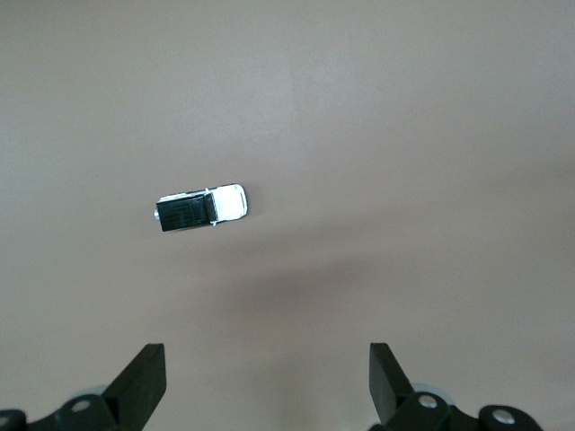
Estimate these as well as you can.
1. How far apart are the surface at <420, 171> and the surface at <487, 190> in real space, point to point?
Roughly 11.1 cm
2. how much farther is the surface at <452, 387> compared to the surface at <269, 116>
Roughly 9.3 cm
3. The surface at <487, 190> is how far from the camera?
Roughly 53.9 cm
